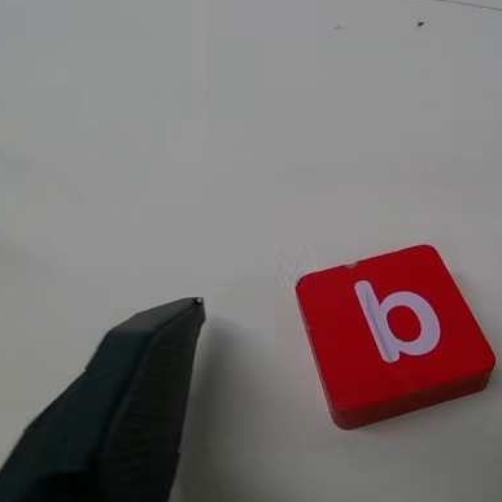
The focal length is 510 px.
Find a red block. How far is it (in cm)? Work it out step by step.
Pixel: (398, 343)
Edge pixels: (314, 356), (468, 311)
Size in the image = sqrt((468 - 314)**2 + (356 - 311)**2) = 160 px
Actual size ~ 3.4 cm
Depth = focal length * actual size / size in the image = 510 * 3.4 / 160 = 10.8 cm
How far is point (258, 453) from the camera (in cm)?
10.5
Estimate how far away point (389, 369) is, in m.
0.100
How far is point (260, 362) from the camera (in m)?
0.117
